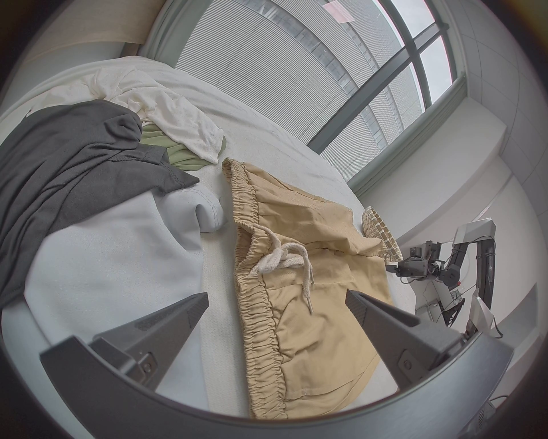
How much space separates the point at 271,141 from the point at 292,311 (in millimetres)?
526

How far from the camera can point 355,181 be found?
5.296ft

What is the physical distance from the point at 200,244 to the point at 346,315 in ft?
0.809

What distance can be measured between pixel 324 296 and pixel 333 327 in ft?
0.153

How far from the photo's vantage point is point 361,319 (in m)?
0.074

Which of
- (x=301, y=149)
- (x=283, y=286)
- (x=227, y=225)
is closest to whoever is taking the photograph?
(x=283, y=286)

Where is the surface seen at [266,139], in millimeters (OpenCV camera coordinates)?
(-24, -280, 477)

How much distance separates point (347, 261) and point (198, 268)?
28.1 centimetres

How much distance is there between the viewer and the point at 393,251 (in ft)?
1.464

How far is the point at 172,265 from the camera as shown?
0.097m

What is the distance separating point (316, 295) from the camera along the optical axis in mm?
186

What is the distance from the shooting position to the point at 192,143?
0.194m

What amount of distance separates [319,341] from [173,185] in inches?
8.94

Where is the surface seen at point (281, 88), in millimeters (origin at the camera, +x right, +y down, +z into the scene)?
(64, -1001, 898)

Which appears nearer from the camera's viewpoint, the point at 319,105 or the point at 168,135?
the point at 168,135

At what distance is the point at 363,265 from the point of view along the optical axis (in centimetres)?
32.4

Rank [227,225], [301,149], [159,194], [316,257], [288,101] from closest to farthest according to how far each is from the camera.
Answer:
[159,194]
[227,225]
[316,257]
[301,149]
[288,101]

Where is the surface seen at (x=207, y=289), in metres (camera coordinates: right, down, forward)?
(-0.058, 0.061, 0.117)

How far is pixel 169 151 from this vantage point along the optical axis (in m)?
0.164

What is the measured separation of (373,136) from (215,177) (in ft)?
5.979

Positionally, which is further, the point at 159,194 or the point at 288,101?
the point at 288,101

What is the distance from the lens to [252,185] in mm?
188

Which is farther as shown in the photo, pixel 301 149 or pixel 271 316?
pixel 301 149
